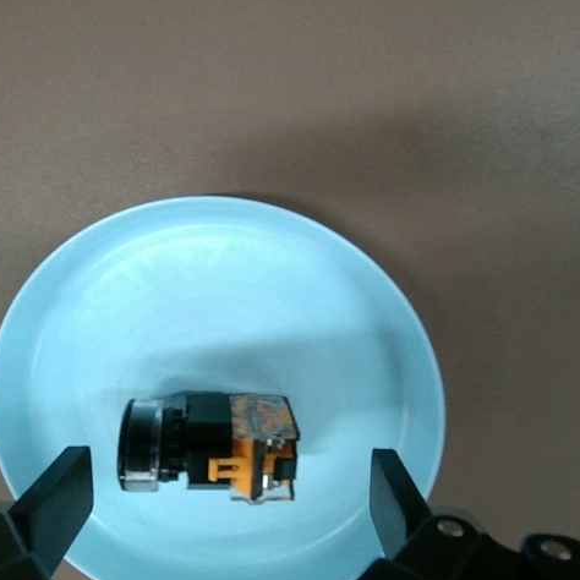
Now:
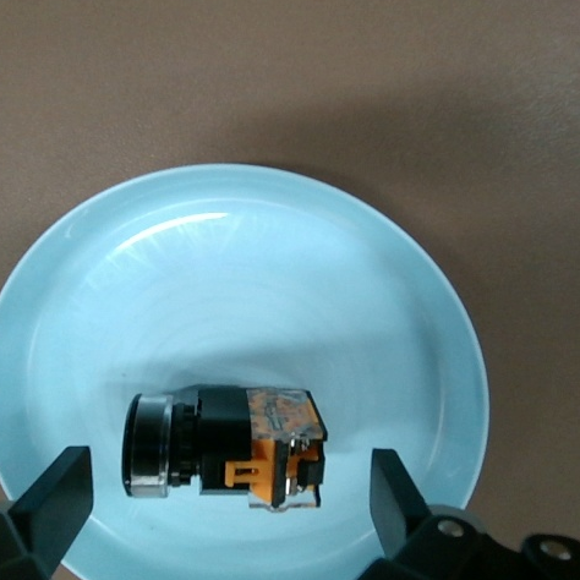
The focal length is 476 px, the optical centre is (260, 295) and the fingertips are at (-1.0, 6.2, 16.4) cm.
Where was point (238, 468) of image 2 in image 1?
[220, 464]
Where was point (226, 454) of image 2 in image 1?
[210, 452]
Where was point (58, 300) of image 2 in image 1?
[60, 315]
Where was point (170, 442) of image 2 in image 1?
[160, 442]
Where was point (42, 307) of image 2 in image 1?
[45, 321]
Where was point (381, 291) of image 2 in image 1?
[349, 307]
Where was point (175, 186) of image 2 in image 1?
[166, 214]
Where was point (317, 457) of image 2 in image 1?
[291, 454]
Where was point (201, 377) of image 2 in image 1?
[189, 383]
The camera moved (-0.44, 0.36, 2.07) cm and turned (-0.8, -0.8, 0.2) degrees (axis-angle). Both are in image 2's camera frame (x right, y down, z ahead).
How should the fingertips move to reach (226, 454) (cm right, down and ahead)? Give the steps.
Match in image 1: (210, 452)
Lens distortion: small
Without the rotation = (210, 452) rotated by (0.8, 0.8, -0.2) degrees = (217, 445)
Disparity in x = 217 − 226 = -9 px, too small to triangulate
Depth by eye ≈ 15.4 cm
Right of the camera = (x − centre x) × depth / focal length = (226 − 260) × 15.4 / 476 = -1.1 cm
Down from the camera = (y − centre y) × depth / focal length = (454 − 295) × 15.4 / 476 = 5.1 cm
From the fingertips = (right, down, depth) − fingertips = (-1.1, 5.1, 15.4) − (-1.0, 6.2, 16.4) = (-0.1, -1.1, -1.0) cm
Is that point where the fingertips would close? maybe
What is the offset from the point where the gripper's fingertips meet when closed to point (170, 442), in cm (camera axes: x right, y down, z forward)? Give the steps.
Match in image 1: (160, 442)
Lens distortion: small
Without the rotation = (160, 442) rotated by (0.8, 0.8, -0.2) degrees = (168, 435)
Disparity in y = 435 − 442 = -7 px, too small to triangulate
Depth by eye ≈ 15.7 cm
Right of the camera = (x − centre x) × depth / focal length = (170 − 260) × 15.7 / 476 = -3.0 cm
Down from the camera = (y − centre y) × depth / focal length = (442 − 295) × 15.7 / 476 = 4.8 cm
From the fingertips = (right, down, depth) − fingertips = (-3.0, 4.8, 15.7) − (-1.0, 6.2, 16.4) = (-2.0, -1.4, -0.7) cm
Is that point where the fingertips would close? maybe
